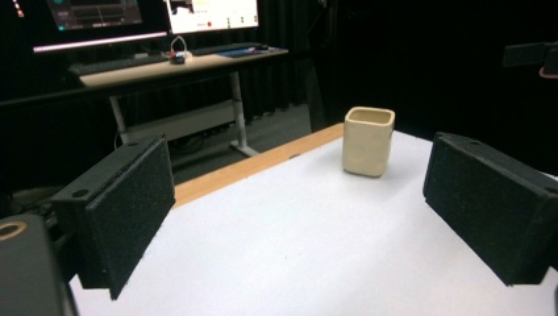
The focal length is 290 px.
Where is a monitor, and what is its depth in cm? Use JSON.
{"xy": [66, 24], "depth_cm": 122.6}
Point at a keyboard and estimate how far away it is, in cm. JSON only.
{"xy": [113, 65], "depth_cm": 128.3}
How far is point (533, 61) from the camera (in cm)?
34.8
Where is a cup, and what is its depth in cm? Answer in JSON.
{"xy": [357, 141], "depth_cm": 50.6}
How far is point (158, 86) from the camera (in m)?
1.08
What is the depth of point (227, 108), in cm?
190.1
